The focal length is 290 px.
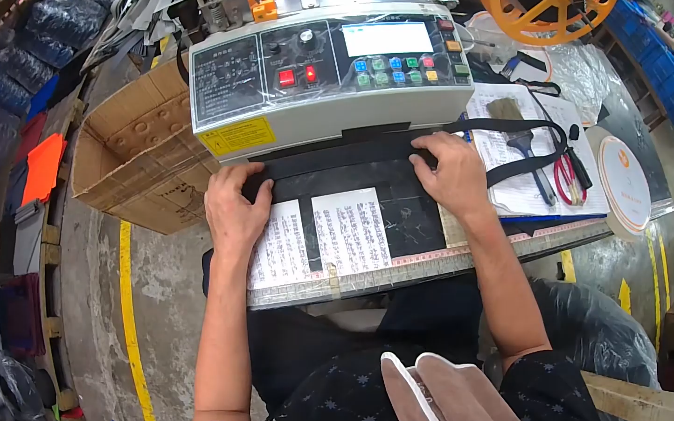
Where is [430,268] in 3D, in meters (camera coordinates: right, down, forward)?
(0.138, 0.084, 0.404)

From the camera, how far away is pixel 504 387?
0.984 ft

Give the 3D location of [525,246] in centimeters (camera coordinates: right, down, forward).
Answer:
(31.9, 5.3, 40.6)

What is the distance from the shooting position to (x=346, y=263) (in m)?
0.412

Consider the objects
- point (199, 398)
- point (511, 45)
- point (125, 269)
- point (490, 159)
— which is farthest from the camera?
point (125, 269)

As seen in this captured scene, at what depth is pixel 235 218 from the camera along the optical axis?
37.4cm

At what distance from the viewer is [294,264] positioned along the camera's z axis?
414mm

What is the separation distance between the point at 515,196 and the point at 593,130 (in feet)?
1.259

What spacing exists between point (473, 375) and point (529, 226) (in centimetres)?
28.3

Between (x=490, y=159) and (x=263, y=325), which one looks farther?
(x=263, y=325)

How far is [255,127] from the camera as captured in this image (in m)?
0.377

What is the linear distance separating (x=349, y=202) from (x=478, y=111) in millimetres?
306

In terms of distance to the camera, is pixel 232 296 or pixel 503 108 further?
pixel 503 108

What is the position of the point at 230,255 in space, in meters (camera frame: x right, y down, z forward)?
(-0.146, 0.059, 0.368)

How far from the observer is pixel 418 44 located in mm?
348

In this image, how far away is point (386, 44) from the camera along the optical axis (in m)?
0.350

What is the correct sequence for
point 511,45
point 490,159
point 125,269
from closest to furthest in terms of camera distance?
point 490,159
point 511,45
point 125,269

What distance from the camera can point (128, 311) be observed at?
1076 millimetres

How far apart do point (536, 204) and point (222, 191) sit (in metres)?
0.507

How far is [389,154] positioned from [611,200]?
0.530 meters

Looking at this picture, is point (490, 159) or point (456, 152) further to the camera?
point (490, 159)

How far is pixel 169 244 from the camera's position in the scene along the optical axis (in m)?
1.168

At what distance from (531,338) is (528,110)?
420 millimetres
